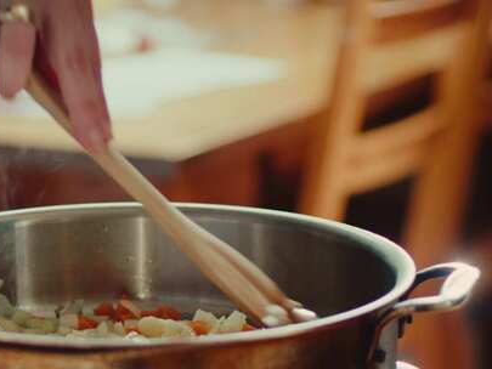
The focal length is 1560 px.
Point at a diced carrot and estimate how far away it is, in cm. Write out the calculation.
Position in the image: (163, 313)
Edges: (142, 312), (180, 314)
Apparent size = √((180 − 142)² + (314 − 312)²) = 38 px
Actual size ≈ 2.1 cm
Distance from the camera = focal length × actual size ÷ apparent size = 1560 × 2.1 ÷ 38 = 86.2 cm
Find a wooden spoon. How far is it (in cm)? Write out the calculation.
Position in the image: (188, 231)
Edges: (28, 85), (300, 321)
Apparent size = √((300 − 28)² + (321 − 85)²) = 360 px
Actual size ≈ 18.4 cm
Distance from the camera = focal length × actual size ÷ apparent size = 1560 × 18.4 ÷ 360 = 79.7 cm
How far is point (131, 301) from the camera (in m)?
0.907
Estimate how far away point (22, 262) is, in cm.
88.2
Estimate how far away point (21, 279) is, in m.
0.888
